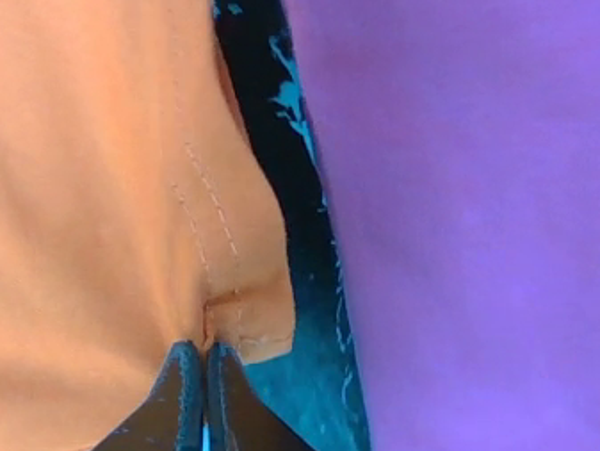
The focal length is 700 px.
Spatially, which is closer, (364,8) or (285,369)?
(364,8)

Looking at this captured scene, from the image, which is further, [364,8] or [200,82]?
[200,82]

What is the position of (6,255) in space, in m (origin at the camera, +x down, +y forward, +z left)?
(0.008, 0.187, 0.082)

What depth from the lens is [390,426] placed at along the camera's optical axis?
0.524ft

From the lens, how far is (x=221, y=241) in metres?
0.17

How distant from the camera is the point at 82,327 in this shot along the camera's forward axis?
0.623 ft

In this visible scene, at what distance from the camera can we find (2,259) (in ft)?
0.61

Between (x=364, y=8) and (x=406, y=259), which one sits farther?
(x=406, y=259)

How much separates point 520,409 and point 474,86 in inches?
2.80

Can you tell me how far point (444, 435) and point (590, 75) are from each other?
8.2 centimetres

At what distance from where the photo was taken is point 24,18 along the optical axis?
0.576 ft

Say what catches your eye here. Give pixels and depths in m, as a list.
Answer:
- magenta-pink cloth t-shirt (527, 104): 0.123 m

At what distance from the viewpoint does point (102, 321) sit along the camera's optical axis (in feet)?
0.62

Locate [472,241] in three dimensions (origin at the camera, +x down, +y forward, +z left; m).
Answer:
(0.003, 0.135, -0.032)

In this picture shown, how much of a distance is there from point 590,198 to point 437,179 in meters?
0.03

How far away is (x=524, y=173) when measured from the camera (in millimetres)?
128

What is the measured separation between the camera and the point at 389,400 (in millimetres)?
157

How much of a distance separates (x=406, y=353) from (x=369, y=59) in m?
0.06
